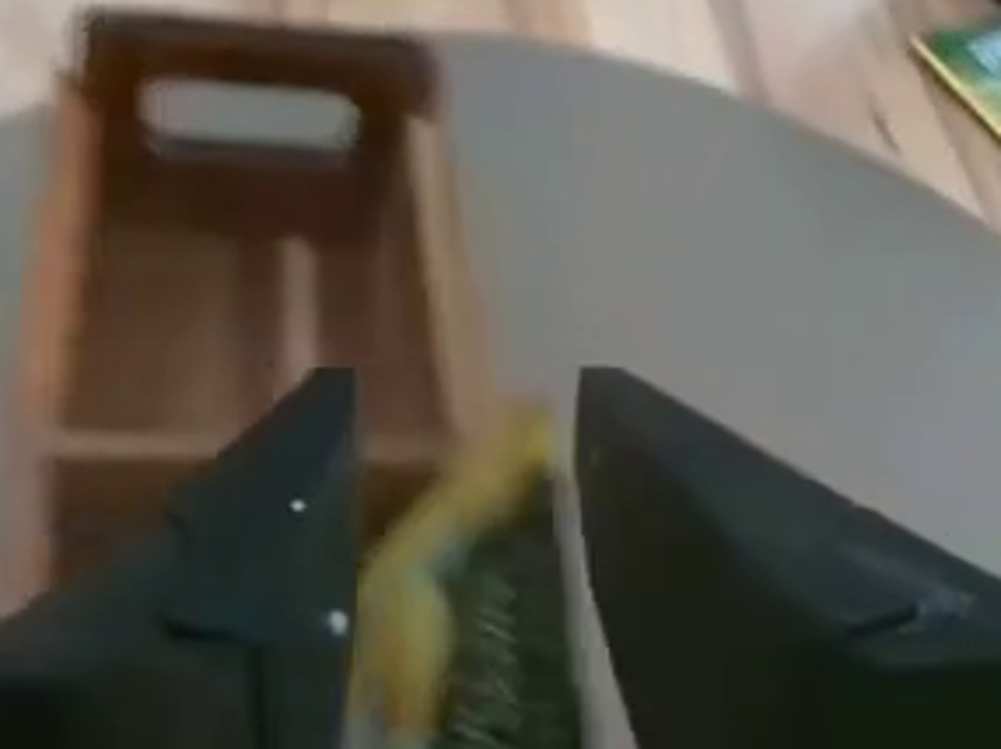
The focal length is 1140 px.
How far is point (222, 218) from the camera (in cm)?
25.0
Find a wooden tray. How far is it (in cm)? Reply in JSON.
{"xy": [250, 264], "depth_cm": 25.2}
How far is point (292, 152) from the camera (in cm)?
24.1
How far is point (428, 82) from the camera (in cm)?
22.4
